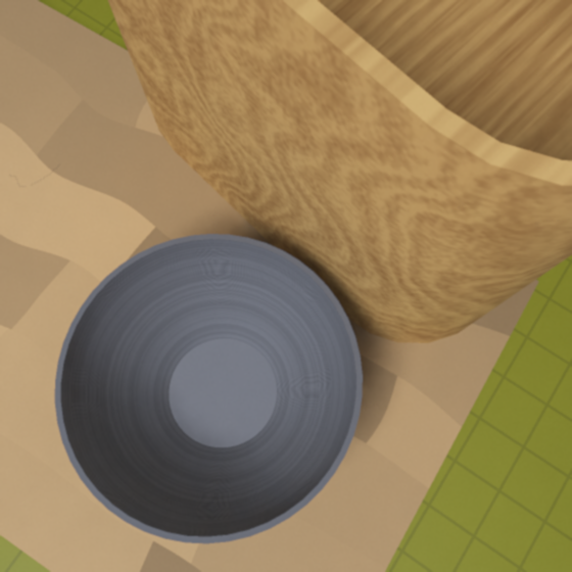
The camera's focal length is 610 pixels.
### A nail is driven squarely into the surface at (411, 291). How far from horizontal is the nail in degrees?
0

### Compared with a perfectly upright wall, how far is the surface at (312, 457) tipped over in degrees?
28

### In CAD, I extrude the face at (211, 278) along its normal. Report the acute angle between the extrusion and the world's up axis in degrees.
59

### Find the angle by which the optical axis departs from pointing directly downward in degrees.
15

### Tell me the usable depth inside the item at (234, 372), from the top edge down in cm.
5

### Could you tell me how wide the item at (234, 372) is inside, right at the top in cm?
11

